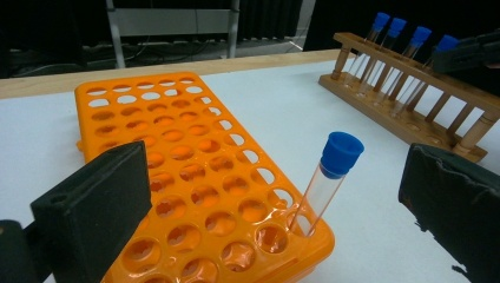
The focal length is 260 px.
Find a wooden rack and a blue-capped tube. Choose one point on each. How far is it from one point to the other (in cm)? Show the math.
Wooden rack: at (415, 127), depth ≈ 34.6 cm
Blue-capped tube: at (344, 147), depth ≈ 11.5 cm
Offset across the image ≈ 18.4 cm
Depth offset = 34.6 - 11.5 = 23.1 cm
Distance = sqrt(offset across the image^2 + depth offset^2) = sqrt(18.4^2 + 23.1^2) = 29.5 cm
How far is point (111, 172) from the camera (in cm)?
6.6
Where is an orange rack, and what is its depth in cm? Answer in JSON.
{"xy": [214, 236], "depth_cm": 14.5}
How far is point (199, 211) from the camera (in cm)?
15.7
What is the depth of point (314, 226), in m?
0.151
